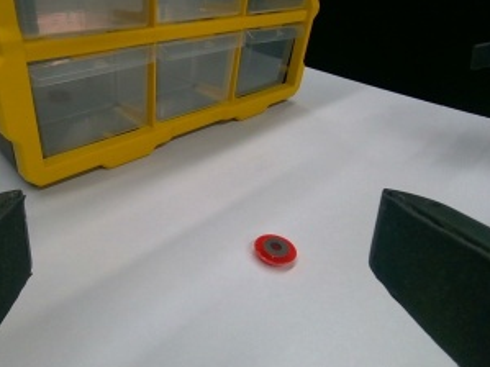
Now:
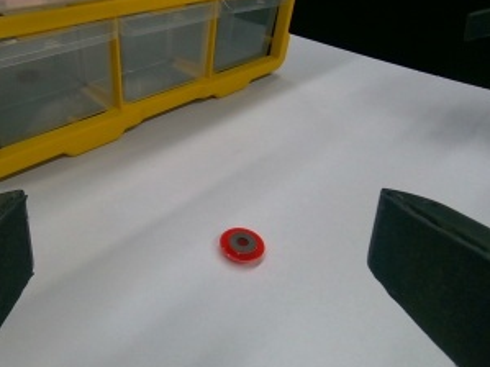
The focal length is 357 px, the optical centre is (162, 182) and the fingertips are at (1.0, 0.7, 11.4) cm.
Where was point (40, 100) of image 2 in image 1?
[75, 117]
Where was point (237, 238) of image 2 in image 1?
[271, 243]
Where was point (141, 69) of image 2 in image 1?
[168, 92]
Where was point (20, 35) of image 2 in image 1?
[75, 55]
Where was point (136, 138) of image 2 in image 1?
[166, 154]
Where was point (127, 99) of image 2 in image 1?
[158, 117]
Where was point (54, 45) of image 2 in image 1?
[102, 65]
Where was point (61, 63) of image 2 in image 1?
[95, 85]
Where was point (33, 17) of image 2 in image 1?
[86, 40]
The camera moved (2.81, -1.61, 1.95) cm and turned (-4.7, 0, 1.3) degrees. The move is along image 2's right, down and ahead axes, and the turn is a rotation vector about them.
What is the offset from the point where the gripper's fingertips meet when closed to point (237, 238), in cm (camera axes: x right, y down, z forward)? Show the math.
Same point in image 1: (271, 243)
Lens distortion: small
With the camera's turn undone = (271, 243) rotated by (4.7, 0, -1.3) degrees = (271, 211)
Parallax in x = 271 - 237 = 34 px
Pixels from centre = 271 - 162 = 109 px
Depth = (focal length · move right - pixels from centre · move ahead) / parallax = (357 · 2.81 - 109 · 1.95) / 34 = (1003.17 - 212.55) / 34 = 790.62 / 34 = 23.3 cm
Right of the camera = (x - centre x) · depth / focal length = (237 - 162) · 23.3 / 357 = 4.9 cm
Down from the camera = (y - centre y) · depth / focal length = (238 - 182) · 23.3 / 357 = 3.7 cm
Offset = (right, down, depth) - fingertips = (4.9, 3.7, 23.3) - (1.0, 0.7, 11.4) = (3.9, 3.0, 11.9) cm
Between the fingers? no
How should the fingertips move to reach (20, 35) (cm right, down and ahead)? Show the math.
Same point in image 1: (75, 55)
Lens distortion: small
With the camera's turn undone = (75, 55) rotated by (4.7, 0, -1.3) degrees = (69, 23)
Parallax in x = 69 - 20 = 49 px
Pixels from centre = 69 - 162 = -93 px
Depth = (focal length · move right - pixels from centre · move ahead) / parallax = (357 · 2.81 - (-93) · 1.95) / 49 = (1003.17 - (-181.35)) / 49 = 1184.52 / 49 = 24.2 cm
Right of the camera = (x - centre x) · depth / focal length = (20 - 162) · 24.2 / 357 = -9.6 cm
Down from the camera = (y - centre y) · depth / focal length = (35 - 182) · 24.2 / 357 = -10.0 cm
Offset = (right, down, depth) - fingertips = (-9.6, -10.0, 24.2) - (1.0, 0.7, 11.4) = (-10.6, -10.7, 12.8) cm
Between the fingers? no
